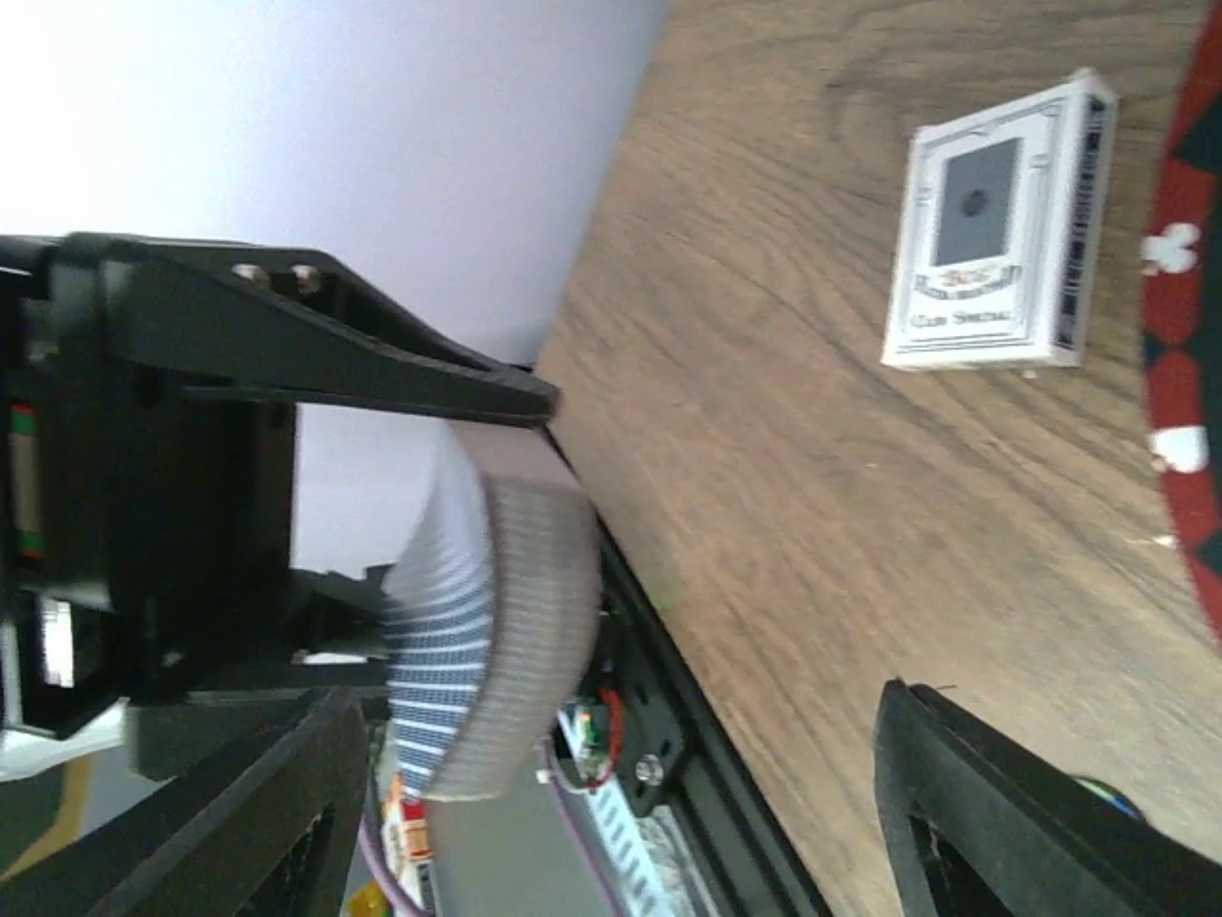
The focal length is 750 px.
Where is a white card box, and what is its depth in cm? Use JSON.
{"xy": [1007, 180], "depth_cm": 24.8}
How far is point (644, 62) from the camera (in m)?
0.573
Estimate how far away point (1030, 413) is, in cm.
25.2
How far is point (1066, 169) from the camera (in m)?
0.231
